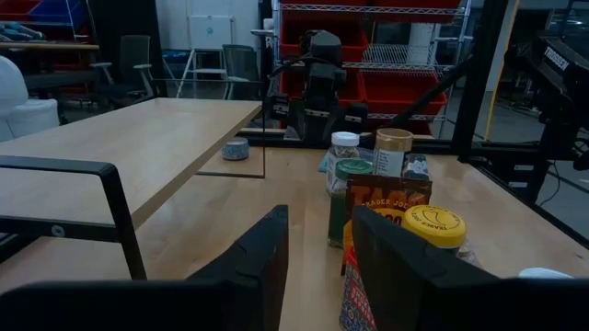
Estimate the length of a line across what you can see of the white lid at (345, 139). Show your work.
True size ~ 4.3 cm
Edges: (331, 139), (359, 139)
Apparent size = 359 - 331 = 28 px
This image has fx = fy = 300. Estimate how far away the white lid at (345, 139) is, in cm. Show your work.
Depth = focal length * true size / apparent size = 300 * 4.3 / 28 = 46.1 cm
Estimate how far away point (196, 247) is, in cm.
37.5
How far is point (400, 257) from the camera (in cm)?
7.0
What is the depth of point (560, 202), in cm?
206.9
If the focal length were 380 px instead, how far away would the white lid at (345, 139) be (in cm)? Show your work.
Depth = focal length * true size / apparent size = 380 * 4.3 / 28 = 58.4 cm
